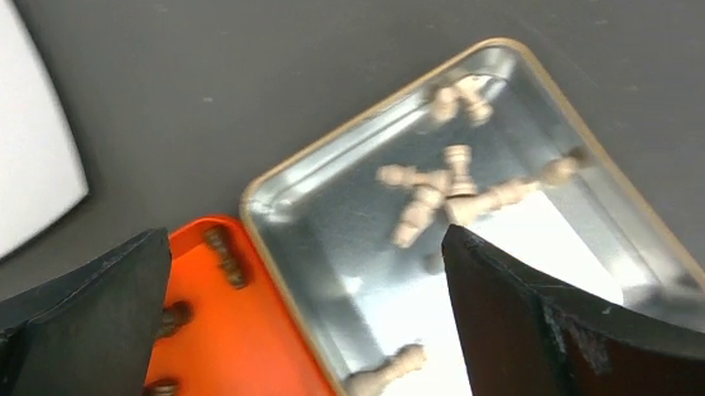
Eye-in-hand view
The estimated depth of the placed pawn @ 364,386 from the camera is 29 centimetres.
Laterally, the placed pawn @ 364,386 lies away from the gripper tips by 4 centimetres right.
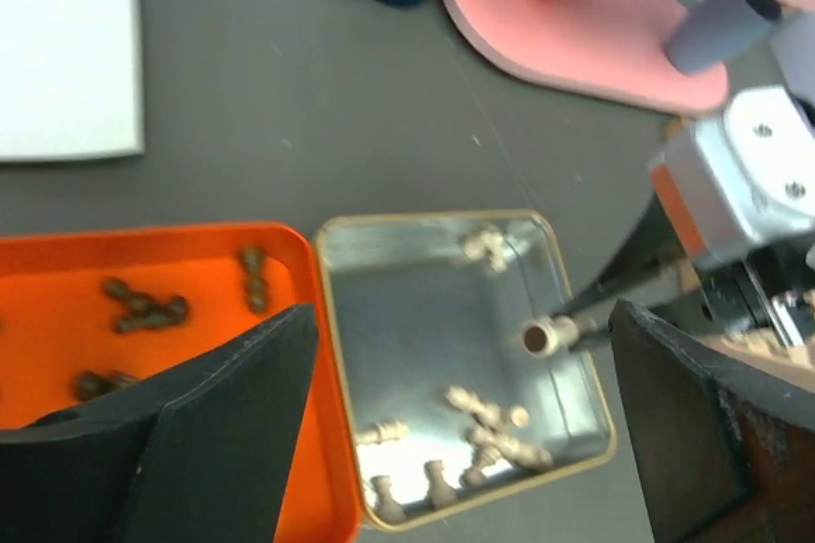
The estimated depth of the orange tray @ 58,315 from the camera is 30 centimetres.
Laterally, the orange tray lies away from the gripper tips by 22 centimetres left.
